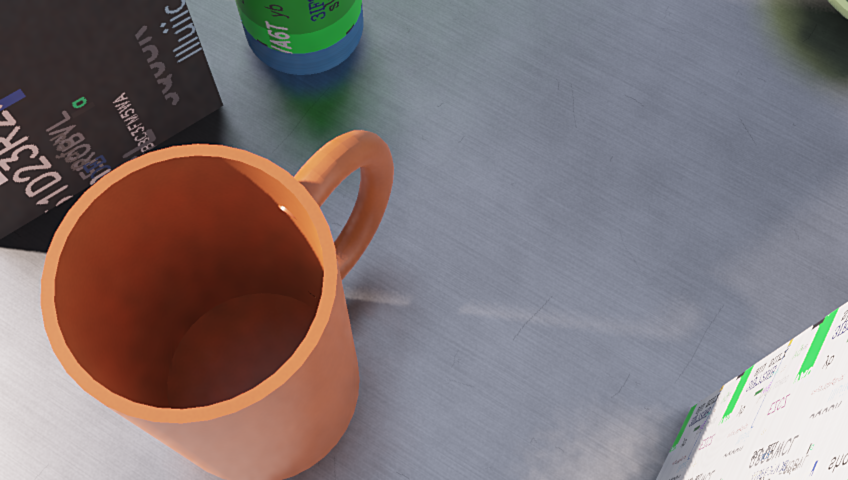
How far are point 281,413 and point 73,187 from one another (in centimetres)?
15.5

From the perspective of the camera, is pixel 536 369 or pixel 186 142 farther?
pixel 186 142

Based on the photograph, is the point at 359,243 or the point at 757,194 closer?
the point at 359,243

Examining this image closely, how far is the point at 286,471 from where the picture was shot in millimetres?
289

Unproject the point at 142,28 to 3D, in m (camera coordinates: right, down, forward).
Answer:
(-0.087, -0.065, 0.286)

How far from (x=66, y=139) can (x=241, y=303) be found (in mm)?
79

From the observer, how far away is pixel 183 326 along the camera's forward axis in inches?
12.16

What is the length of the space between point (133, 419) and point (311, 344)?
0.042 meters

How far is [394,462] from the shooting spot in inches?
11.96

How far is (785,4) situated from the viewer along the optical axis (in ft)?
1.221

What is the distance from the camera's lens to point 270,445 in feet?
0.802

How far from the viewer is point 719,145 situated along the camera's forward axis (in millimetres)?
348

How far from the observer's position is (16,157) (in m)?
0.298

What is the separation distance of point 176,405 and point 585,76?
7.60 inches

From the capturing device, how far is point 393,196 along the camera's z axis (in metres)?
0.338

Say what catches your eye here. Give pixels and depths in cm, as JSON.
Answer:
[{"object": "mug", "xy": [218, 300], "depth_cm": 31.4}]

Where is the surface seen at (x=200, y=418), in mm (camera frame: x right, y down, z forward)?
(-48, 38, 198)

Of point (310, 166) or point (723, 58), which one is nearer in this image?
point (310, 166)
